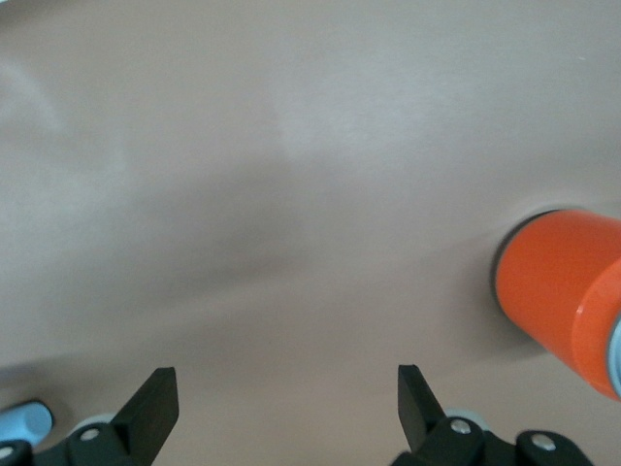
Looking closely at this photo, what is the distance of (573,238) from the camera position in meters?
0.426

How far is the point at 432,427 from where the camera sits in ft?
0.368

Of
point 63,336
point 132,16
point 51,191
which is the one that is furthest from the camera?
point 63,336

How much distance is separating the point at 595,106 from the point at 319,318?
459mm

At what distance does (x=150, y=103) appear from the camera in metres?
0.473

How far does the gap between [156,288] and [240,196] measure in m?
0.182

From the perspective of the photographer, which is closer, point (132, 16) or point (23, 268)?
point (132, 16)

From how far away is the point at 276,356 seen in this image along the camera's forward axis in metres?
0.562

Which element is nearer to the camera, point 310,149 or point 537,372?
point 310,149

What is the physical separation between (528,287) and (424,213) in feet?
0.509

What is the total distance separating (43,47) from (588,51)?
26.45 inches

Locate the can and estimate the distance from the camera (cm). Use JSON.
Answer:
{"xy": [563, 291], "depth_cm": 39.4}

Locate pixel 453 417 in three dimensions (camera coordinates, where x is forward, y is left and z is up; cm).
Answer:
(11.4, -4.3, -5.6)

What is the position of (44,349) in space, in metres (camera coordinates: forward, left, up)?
(0.556, 0.402, -0.171)

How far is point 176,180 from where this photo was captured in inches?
19.53

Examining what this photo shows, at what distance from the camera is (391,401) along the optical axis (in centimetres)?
58.2

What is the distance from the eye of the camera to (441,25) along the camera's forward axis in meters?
0.453

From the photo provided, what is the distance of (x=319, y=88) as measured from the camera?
0.470 m
